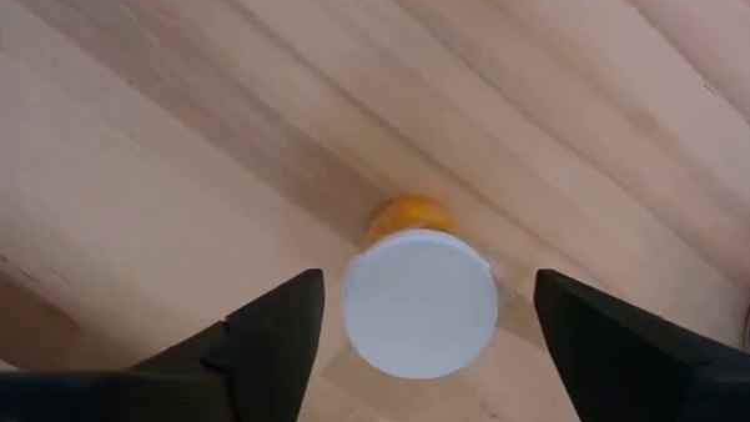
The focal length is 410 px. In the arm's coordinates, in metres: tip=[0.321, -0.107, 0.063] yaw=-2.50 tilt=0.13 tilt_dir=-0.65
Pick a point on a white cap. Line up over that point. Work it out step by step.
White cap: pixel (419, 304)
Where the gripper would land: (435, 274)
Error right in the picture ≈ -0.004 m
Error up in the picture ≈ -0.009 m
Picture right, in the arm's axes = (cos(yaw), sin(yaw)) = (cos(-2.50), sin(-2.50)) = (-0.801, -0.598)
Picture up, in the arm's axes = (-sin(yaw), cos(yaw)) = (0.598, -0.801)
Move = error right * picture right + error up * picture up = -0.004 * (-0.801, -0.598) + (-0.009) * (0.598, -0.801) = (-0.002, 0.010) m
Goal = tip + move = (0.321, -0.107) + (-0.002, 0.010) = (0.319, -0.097) m
Length of the move = sqrt((-0.002)^2 + 0.010^2) = 0.010 m
Lined up already (within 0.02 m)? 0.010 < 0.02, so yes
